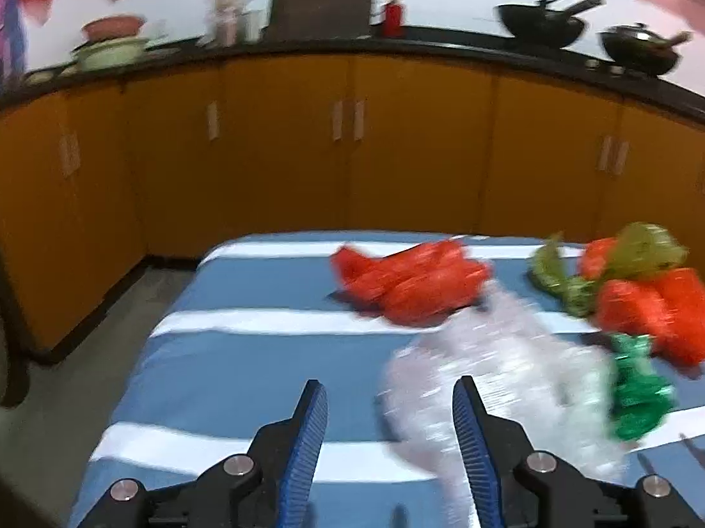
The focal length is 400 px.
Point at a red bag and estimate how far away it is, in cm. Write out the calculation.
Position in the image: (411, 278)
Edge pixels: (342, 289), (489, 279)
Apparent size = √((489 − 342)² + (289 − 279)²) = 147 px
Actual size ≈ 12.0 cm
Distance from the camera = focal length × actual size ÷ apparent size = 400 × 12.0 ÷ 147 = 32.7 cm
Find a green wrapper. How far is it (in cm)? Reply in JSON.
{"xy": [638, 393], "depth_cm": 19.8}
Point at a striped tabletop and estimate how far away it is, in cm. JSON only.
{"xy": [238, 374], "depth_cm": 26.1}
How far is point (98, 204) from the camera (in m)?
0.945
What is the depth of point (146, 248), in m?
1.234
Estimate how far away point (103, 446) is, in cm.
18.9
